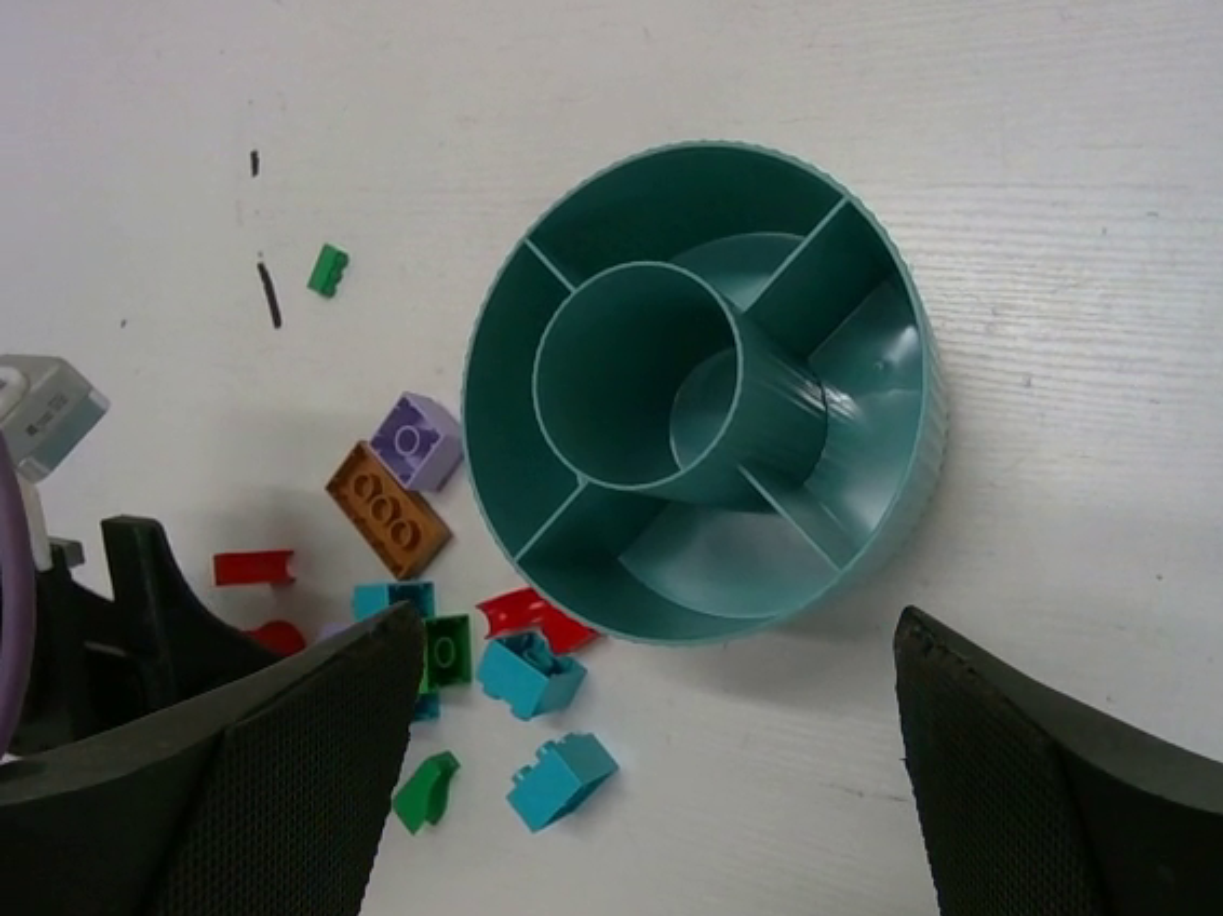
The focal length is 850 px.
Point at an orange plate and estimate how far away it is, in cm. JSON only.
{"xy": [392, 508], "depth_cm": 39.1}
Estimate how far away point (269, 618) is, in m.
0.43
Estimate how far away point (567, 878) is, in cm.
36.6
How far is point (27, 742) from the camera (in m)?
0.30
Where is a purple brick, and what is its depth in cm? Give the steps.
Position in the image: (418, 439)
Edges: (385, 419), (455, 469)
Span in the image = √((455 - 385)² + (469 - 419)²) = 86 px
Physical span ≈ 3.9 cm
Distance = focal length × physical span / span in the image = 850 × 3.9 / 86 = 38.5 cm
